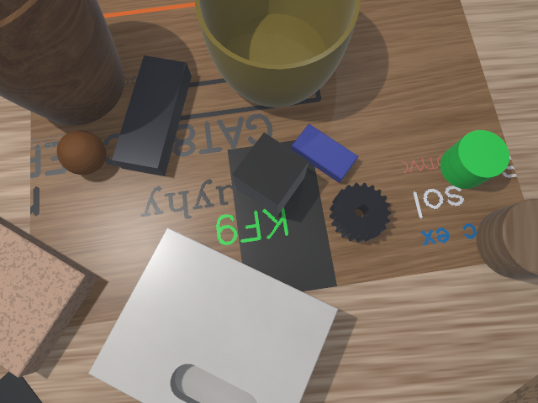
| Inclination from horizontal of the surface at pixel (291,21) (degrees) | 1° |
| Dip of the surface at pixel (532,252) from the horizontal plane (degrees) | 0° |
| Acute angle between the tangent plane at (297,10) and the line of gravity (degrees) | 19° |
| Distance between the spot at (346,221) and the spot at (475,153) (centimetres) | 9.4 cm |
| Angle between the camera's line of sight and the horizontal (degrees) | 76° |
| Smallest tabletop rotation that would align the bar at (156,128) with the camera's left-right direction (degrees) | 79° |
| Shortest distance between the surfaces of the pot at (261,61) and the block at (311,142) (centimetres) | 1.8 cm |
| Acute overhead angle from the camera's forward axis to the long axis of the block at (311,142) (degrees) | 53° |
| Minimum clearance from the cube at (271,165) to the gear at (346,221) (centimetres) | 2.6 cm |
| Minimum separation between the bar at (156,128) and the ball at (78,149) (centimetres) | 0.8 cm |
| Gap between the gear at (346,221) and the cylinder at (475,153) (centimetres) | 5.0 cm |
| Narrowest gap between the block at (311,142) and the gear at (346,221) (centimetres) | 0.6 cm |
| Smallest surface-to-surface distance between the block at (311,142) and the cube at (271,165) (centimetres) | 1.1 cm |
